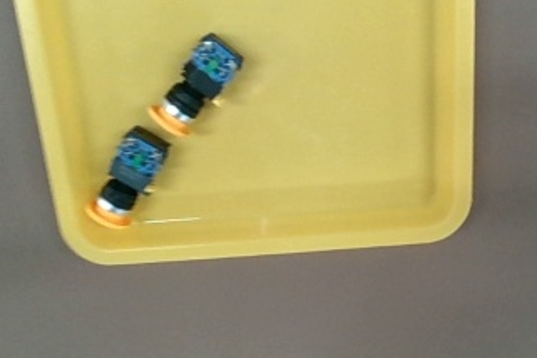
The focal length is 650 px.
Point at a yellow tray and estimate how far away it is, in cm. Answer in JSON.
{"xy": [333, 62], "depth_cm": 51.6}
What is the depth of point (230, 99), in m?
0.52
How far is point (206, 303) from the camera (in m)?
0.58
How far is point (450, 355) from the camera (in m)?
0.60
